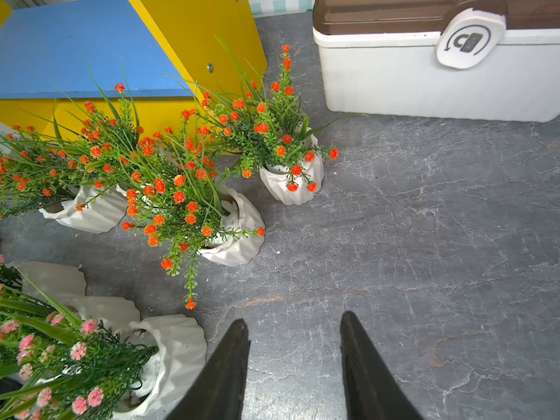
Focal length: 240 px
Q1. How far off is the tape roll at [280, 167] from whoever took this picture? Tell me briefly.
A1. I can't answer that: there isn't a tape roll in the photo.

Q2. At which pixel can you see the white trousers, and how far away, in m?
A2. The camera can't see the white trousers from here.

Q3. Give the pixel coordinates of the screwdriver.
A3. This photo doesn't show any screwdriver.

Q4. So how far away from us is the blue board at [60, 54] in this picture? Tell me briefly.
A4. 0.383 metres or so.

